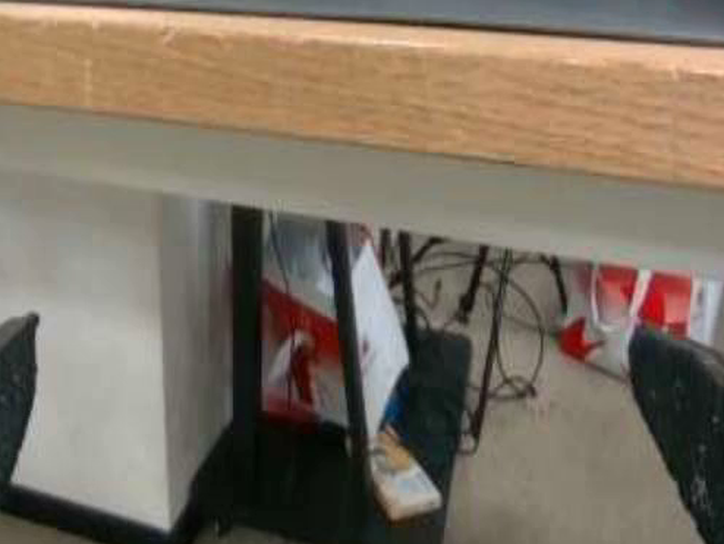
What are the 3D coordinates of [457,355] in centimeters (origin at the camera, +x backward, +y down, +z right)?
(-166.1, 14.7, 21.2)

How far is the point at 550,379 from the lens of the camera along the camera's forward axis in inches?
70.27

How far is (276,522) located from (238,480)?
109 mm

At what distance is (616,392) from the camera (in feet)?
5.809

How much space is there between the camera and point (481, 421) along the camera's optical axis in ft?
5.076

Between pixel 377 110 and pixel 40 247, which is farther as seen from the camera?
pixel 40 247

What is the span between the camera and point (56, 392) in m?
1.123

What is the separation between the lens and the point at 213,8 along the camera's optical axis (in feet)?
0.765

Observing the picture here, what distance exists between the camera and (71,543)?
1.162m

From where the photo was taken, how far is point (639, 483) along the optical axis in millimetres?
1486

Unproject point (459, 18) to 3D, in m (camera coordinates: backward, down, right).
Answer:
(-0.226, -0.058, 0.029)

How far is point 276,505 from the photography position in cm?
117.9

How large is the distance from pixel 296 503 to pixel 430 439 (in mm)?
298

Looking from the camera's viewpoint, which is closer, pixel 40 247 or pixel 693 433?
pixel 693 433

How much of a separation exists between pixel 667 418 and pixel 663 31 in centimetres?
11.9

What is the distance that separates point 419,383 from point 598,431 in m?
0.416

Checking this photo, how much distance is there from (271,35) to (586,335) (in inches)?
71.17

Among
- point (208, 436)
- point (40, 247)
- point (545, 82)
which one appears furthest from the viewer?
point (208, 436)

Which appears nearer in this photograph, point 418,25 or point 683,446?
point 683,446

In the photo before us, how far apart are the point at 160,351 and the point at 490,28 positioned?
36.14 inches

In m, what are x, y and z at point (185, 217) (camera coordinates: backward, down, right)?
(-1.086, -0.062, -0.277)

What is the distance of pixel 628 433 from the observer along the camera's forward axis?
1633mm

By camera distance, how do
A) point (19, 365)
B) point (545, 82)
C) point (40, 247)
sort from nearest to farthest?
point (19, 365) < point (545, 82) < point (40, 247)
